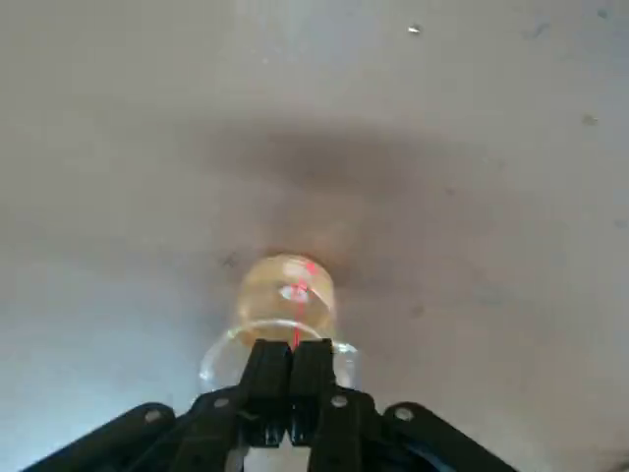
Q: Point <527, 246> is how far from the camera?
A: 27.2 centimetres.
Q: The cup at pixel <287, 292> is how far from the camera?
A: 23.2 centimetres.
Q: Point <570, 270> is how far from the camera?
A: 27.9 centimetres.
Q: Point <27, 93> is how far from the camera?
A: 23.8 centimetres.
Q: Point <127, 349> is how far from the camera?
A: 31.5 centimetres.
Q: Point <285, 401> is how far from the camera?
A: 10.9 centimetres.
